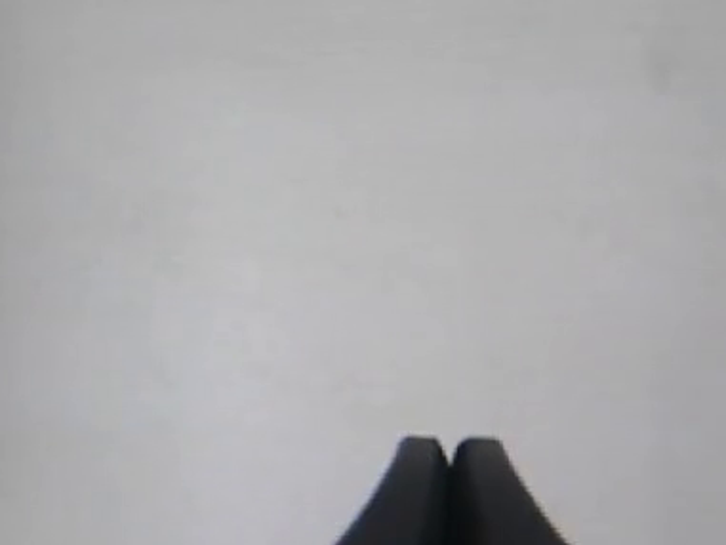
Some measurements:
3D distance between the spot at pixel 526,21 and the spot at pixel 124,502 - 21.7 centimetres
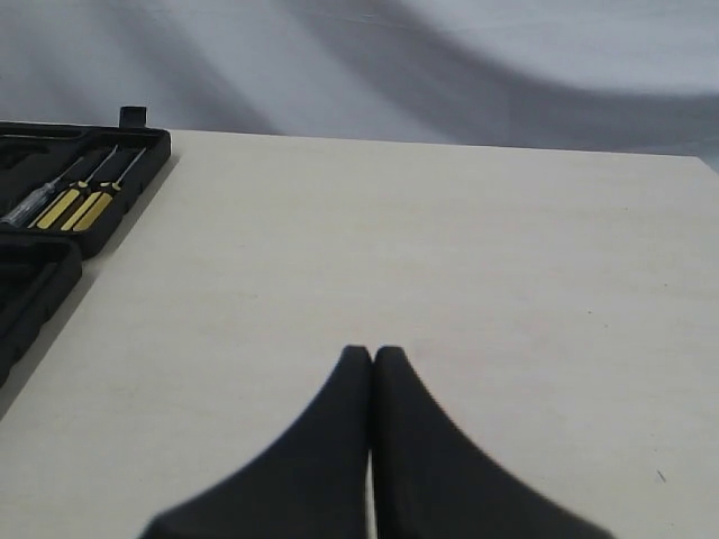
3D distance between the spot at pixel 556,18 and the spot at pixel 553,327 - 56.6 centimetres
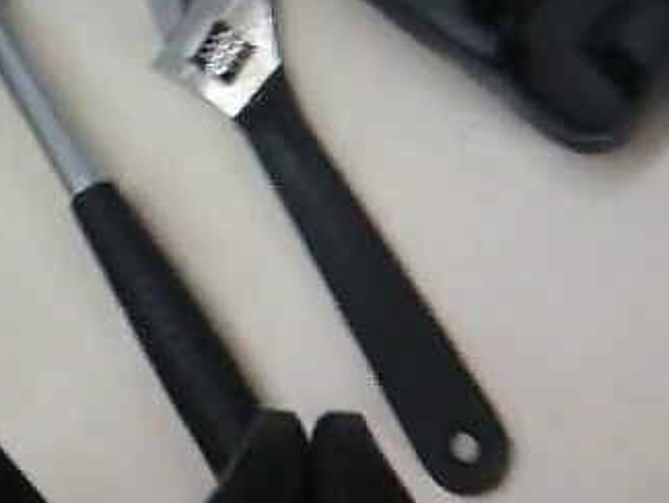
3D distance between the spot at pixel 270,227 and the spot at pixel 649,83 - 11.8 centimetres
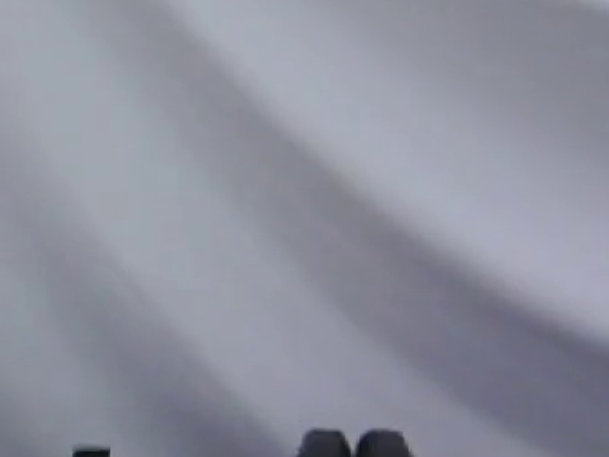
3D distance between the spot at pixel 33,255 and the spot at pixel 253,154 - 25.5 centimetres
